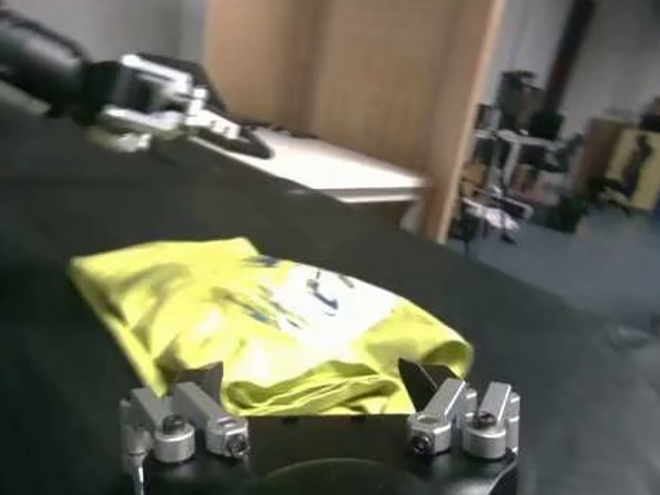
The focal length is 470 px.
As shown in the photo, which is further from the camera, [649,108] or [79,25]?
[649,108]

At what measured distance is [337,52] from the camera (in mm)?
1786

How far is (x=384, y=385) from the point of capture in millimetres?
290

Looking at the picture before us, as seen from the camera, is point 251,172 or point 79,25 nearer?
point 251,172

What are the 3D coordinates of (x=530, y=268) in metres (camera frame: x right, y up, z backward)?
(1.425, -0.150, -3.491)

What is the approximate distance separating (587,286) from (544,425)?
3396 millimetres

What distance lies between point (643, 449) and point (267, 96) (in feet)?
7.29

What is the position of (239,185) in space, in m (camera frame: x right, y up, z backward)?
(-0.166, 0.113, -0.851)

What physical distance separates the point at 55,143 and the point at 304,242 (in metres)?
0.62

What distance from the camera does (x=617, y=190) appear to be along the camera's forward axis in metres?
6.43

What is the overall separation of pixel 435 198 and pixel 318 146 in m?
0.44

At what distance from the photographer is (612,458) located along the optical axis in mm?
331

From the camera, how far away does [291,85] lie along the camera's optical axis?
2.34 meters

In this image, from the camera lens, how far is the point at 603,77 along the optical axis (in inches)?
256.46

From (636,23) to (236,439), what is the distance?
25.468 feet

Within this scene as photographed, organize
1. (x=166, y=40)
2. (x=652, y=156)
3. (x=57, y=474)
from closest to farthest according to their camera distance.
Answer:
(x=57, y=474), (x=166, y=40), (x=652, y=156)

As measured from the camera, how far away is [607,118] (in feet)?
21.50

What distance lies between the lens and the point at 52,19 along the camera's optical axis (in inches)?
105.60

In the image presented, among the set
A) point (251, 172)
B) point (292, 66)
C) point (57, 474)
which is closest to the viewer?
point (57, 474)

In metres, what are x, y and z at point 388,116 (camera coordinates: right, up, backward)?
(0.206, 0.469, -1.724)

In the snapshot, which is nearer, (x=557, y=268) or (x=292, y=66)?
(x=292, y=66)

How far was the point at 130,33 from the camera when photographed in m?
3.03
